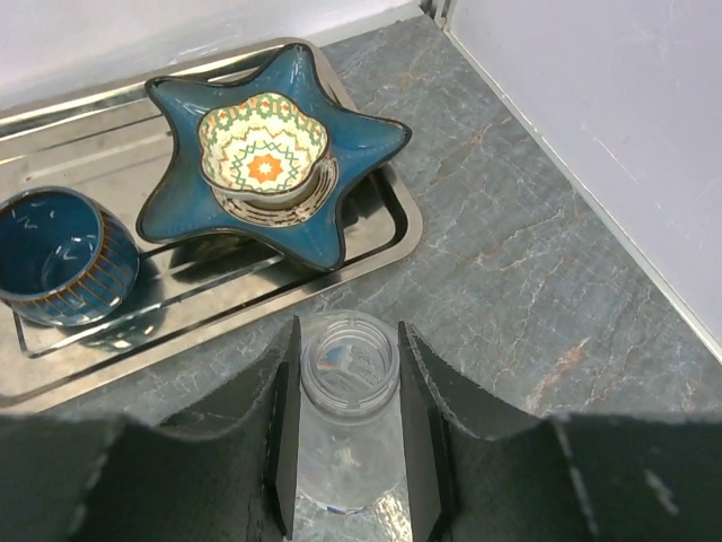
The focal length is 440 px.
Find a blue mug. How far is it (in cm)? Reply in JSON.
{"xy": [69, 254], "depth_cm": 31.6}
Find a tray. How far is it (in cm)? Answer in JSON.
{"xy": [102, 143], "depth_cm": 37.5}
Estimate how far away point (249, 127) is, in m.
0.36
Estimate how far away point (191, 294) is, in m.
0.33
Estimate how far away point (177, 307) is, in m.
0.32
